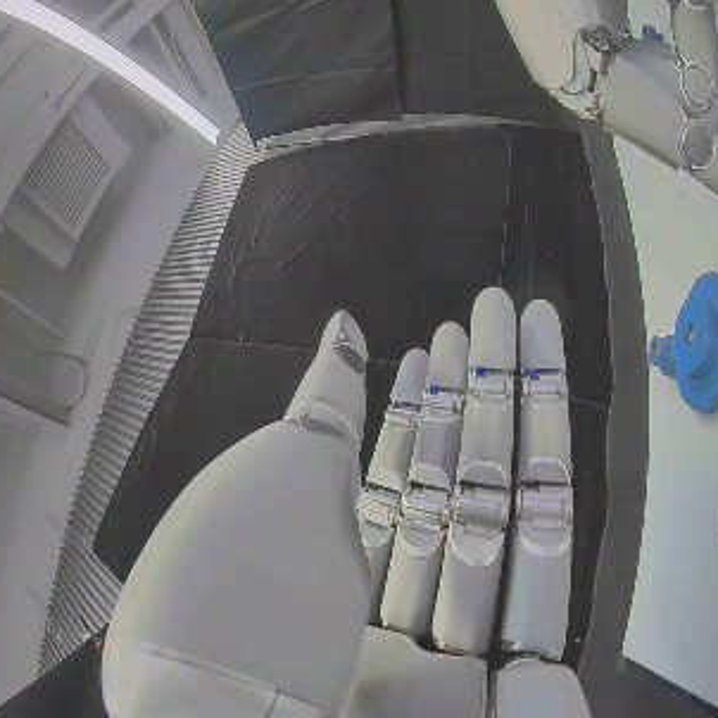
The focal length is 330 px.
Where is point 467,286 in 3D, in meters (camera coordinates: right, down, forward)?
(0.270, -0.150, 0.792)

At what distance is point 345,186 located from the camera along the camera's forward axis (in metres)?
1.089

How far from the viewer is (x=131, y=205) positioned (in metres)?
1.616

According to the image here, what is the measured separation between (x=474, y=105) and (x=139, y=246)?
1.694 metres

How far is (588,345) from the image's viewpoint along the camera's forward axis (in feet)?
2.101

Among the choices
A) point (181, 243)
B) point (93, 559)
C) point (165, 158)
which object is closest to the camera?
point (93, 559)

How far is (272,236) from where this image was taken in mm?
1117

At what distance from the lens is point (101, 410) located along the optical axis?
1.161 metres

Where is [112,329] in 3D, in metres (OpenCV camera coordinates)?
(-1.220, -0.173, 1.324)

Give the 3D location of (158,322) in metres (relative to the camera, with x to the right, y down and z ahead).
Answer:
(-0.850, -0.158, 1.213)

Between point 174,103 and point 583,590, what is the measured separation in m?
2.238

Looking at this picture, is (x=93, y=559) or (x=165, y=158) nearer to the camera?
(x=93, y=559)

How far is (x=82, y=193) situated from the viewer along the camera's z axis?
136.4 centimetres

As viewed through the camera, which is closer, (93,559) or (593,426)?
(593,426)

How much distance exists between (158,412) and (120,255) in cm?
102.0

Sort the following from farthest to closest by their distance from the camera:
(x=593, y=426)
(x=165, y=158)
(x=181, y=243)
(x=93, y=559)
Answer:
1. (x=165, y=158)
2. (x=181, y=243)
3. (x=93, y=559)
4. (x=593, y=426)

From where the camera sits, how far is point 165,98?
4.442ft

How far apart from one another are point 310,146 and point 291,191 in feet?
0.746

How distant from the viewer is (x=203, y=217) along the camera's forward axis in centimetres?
138.4

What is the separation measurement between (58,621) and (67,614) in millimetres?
120

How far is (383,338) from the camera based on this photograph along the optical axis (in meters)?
0.815

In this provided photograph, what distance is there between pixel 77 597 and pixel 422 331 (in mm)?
1532

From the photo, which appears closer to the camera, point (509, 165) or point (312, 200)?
point (509, 165)
